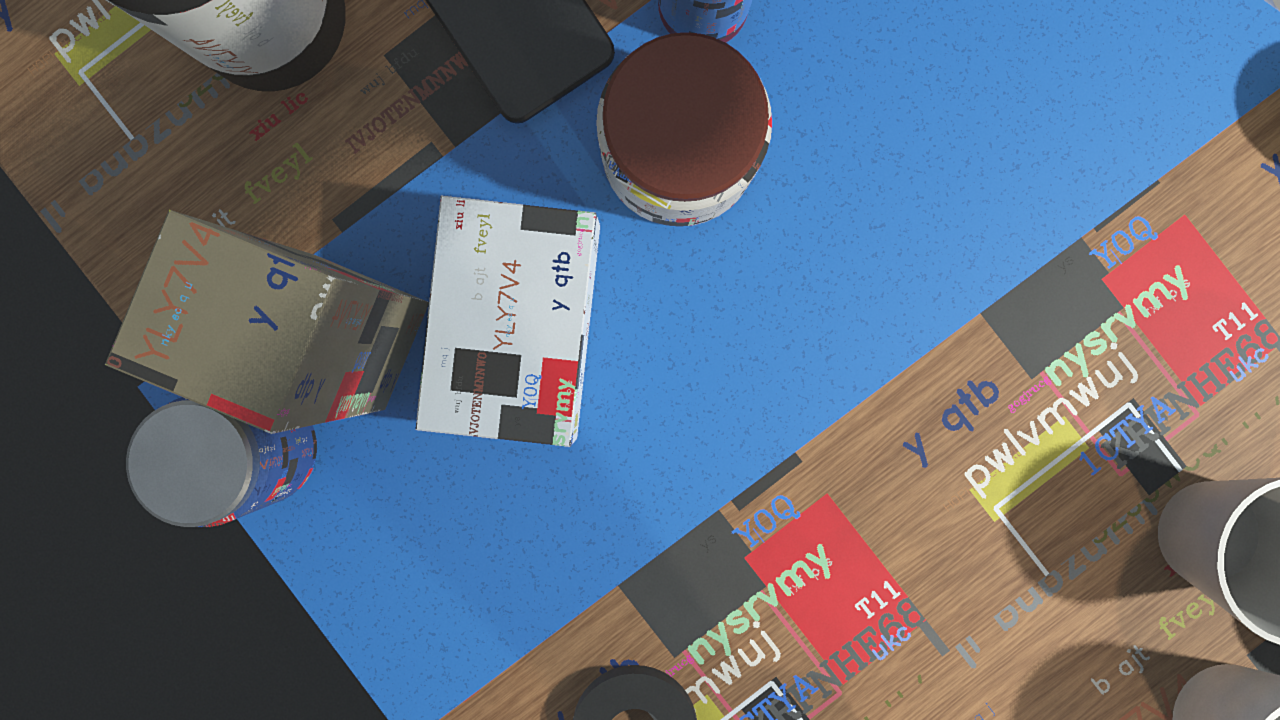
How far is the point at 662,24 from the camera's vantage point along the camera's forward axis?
27.08 inches

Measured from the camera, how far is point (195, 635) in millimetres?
1547

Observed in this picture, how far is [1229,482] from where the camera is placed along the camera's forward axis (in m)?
0.64

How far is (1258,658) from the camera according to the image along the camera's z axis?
690mm

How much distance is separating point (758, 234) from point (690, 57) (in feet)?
0.44

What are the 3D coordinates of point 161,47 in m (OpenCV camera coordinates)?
(-0.271, -0.177, 0.689)

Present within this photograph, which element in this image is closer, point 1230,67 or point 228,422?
point 228,422

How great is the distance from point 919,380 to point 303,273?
363 mm

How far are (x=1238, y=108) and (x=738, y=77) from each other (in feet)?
1.01

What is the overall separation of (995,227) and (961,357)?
76 mm

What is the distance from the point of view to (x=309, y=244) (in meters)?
0.69

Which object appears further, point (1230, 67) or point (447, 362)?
point (1230, 67)

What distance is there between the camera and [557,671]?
0.69 metres

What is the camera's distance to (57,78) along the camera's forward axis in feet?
2.26

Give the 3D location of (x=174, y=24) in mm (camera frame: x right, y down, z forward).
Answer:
(-210, -151, 549)

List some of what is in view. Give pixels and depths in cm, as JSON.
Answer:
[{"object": "jar", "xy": [683, 128], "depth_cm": 58.7}]

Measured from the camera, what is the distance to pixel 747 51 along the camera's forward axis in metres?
0.69

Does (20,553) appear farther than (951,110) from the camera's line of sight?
Yes
